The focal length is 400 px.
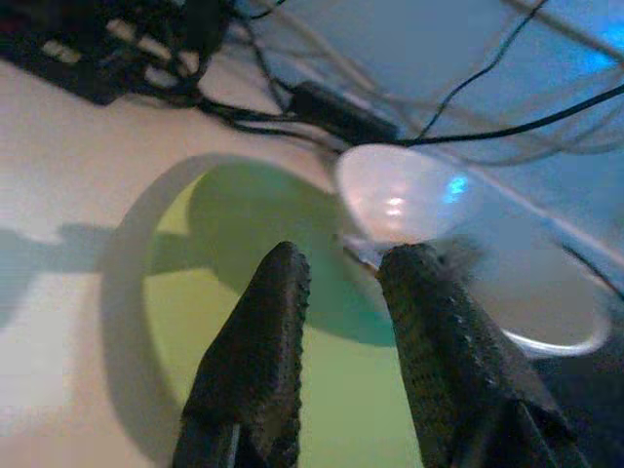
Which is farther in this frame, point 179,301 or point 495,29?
point 495,29

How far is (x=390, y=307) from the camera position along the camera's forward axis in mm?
94

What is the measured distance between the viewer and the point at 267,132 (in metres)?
0.374

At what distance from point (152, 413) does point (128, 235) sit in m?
0.097

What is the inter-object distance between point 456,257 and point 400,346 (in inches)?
7.51

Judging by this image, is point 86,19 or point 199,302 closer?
point 199,302

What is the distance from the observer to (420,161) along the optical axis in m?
0.273

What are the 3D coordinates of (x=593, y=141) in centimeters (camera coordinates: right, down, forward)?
(29.1, -9.8, 40.6)

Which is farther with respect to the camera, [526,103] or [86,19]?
[526,103]

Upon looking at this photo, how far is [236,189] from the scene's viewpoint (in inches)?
9.98

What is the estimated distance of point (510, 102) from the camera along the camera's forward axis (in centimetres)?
41.5

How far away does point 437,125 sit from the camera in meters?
0.455

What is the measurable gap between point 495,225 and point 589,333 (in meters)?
0.101

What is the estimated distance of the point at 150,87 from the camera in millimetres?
327

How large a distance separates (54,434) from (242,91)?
382 millimetres

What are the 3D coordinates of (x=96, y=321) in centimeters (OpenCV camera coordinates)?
(-9.0, 3.5, 16.2)

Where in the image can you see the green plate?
(198, 314)

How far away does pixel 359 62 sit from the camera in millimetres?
467
